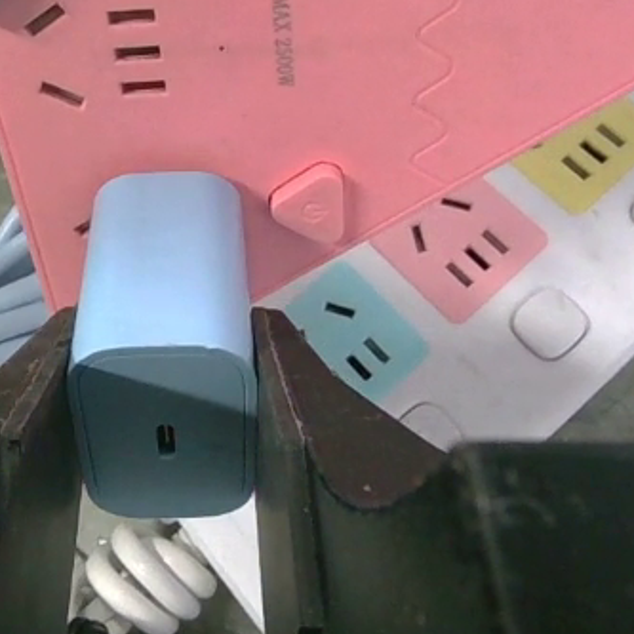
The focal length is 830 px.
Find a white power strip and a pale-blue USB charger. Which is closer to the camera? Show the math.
White power strip: pixel (511, 296), depth ≈ 20.8 cm
Pale-blue USB charger: pixel (162, 343), depth ≈ 11.2 cm
Depths: 11.2 < 20.8
Closer: pale-blue USB charger
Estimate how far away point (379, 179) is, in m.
0.143
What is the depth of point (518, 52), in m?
0.128
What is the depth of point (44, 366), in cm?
11.3
